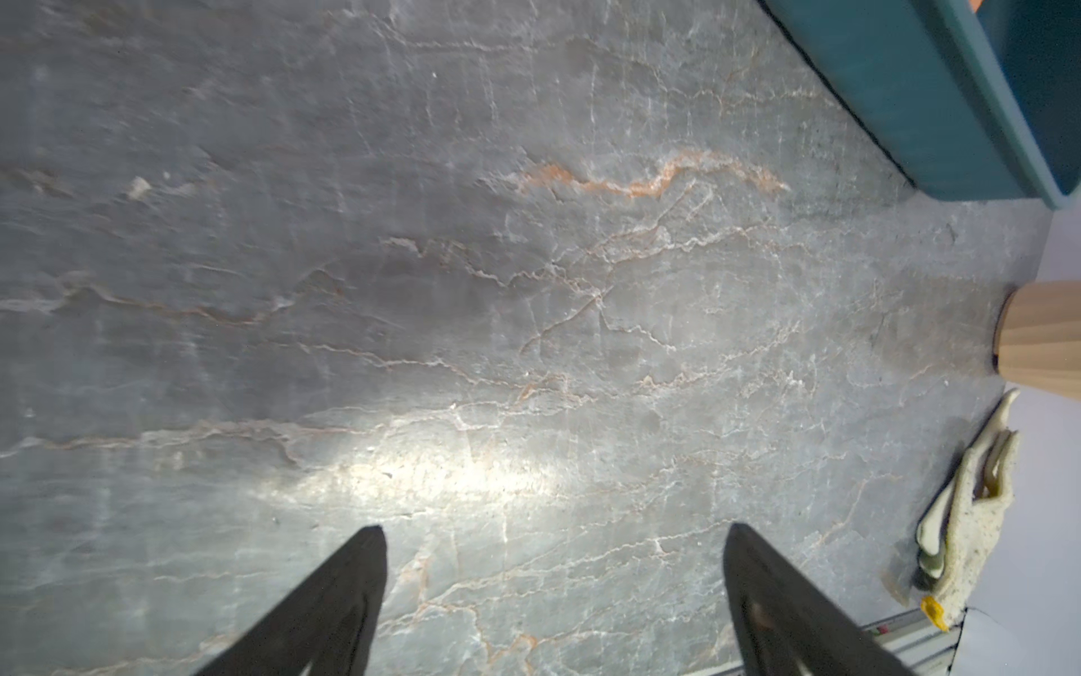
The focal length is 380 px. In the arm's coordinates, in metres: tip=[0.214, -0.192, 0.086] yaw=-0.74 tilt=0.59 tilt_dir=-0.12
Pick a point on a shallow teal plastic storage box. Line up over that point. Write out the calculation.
Shallow teal plastic storage box: pixel (959, 85)
Where the gripper would land: (458, 439)
Offset right in the picture ≈ 0.228 m
Offset up in the picture ≈ 0.147 m
Picture right, in the arm's axes = (cos(yaw), sin(yaw)) = (cos(-0.74), sin(-0.74)) = (0.738, -0.674)
Picture up, in the arm's axes = (-sin(yaw), cos(yaw)) = (0.674, 0.738)
Move = offset right · picture right + offset up · picture up = 0.228 · (0.738, -0.674) + 0.147 · (0.674, 0.738) = (0.267, -0.045) m
Target = tip + move = (0.214, -0.192) + (0.267, -0.045) = (0.481, -0.237) m
Distance to move = √(0.267² + (-0.045)²) = 0.271 m
Lined up to begin with (within 0.02 m)? 0.271 ≥ 0.02, so no
